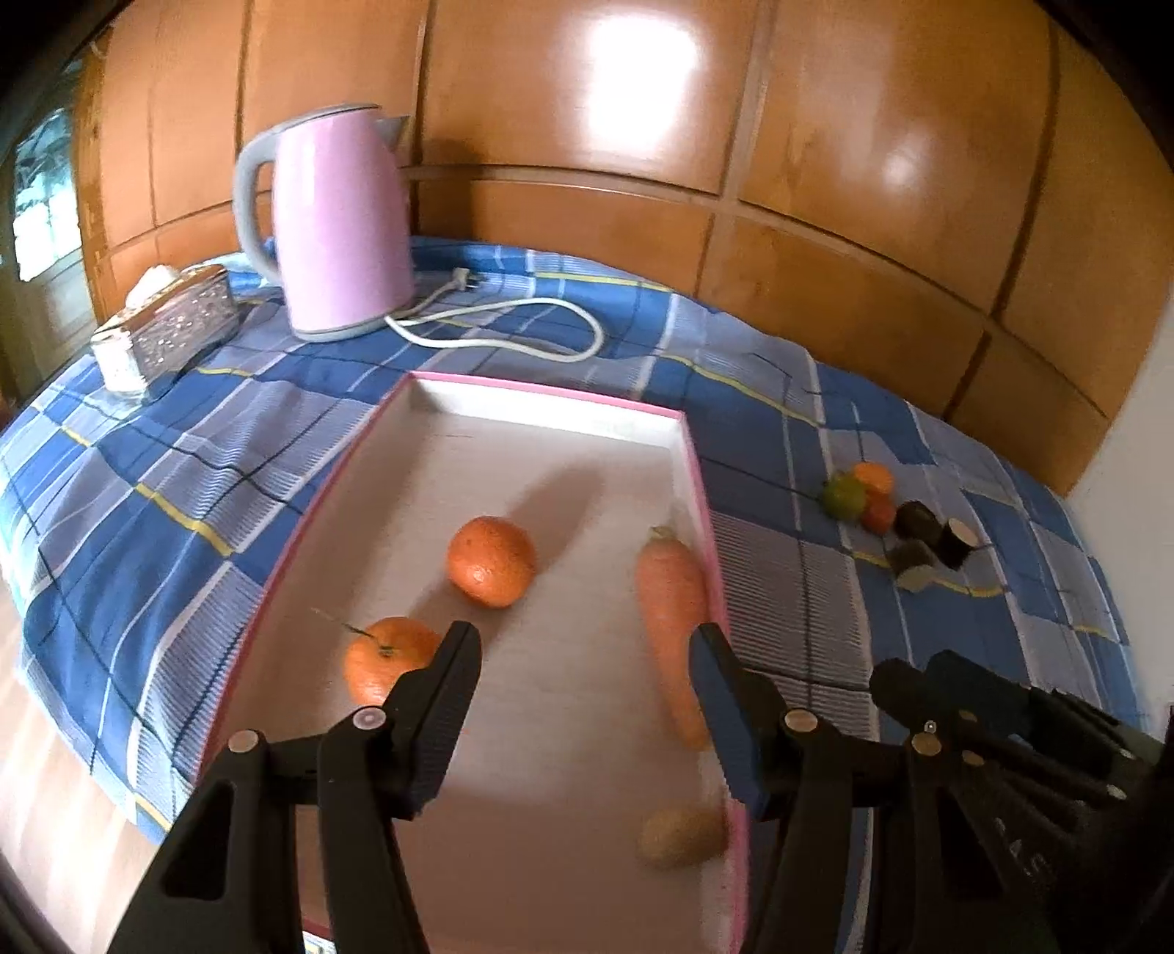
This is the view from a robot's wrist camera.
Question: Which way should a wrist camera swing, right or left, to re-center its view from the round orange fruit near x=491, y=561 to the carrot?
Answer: right

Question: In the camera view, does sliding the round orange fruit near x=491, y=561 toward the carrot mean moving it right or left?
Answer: right

